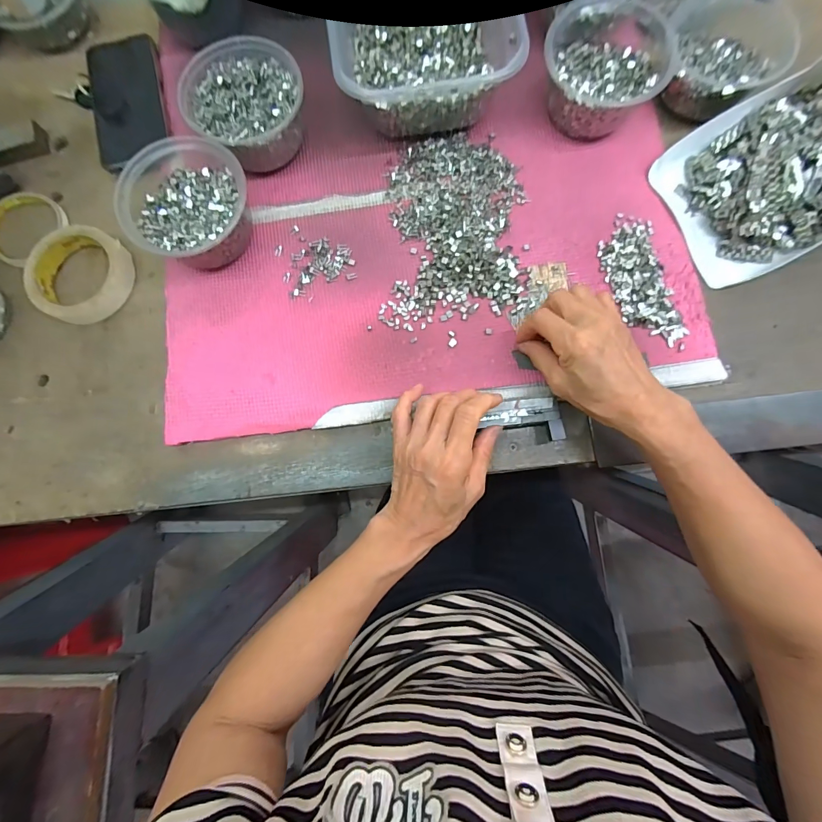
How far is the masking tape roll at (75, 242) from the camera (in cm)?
40.2
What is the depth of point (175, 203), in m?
0.348
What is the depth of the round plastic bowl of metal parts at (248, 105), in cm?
39.0
